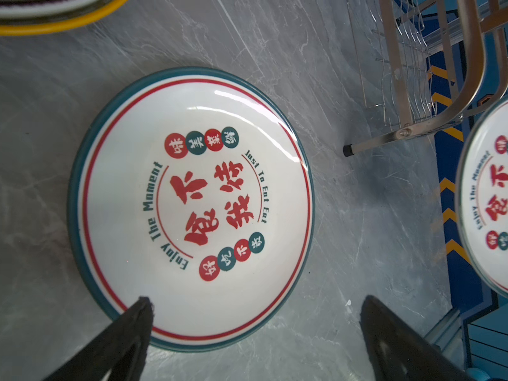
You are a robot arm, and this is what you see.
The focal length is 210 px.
1. Looking at the plate at (x=190, y=201), how wide is it?
a. 71 centimeters
b. 37 centimeters
c. 19 centimeters
d. 10 centimeters
c.
2. Roughly how far is the dish rack at (x=413, y=70) from the plate at (x=190, y=201) in the actual scene?
a. 259 centimeters
b. 515 centimeters
c. 65 centimeters
d. 130 centimeters
c.
3. What's the distance to the plate at (x=190, y=201) from the camera position?
a. 35 centimeters
b. 16 centimeters
b.
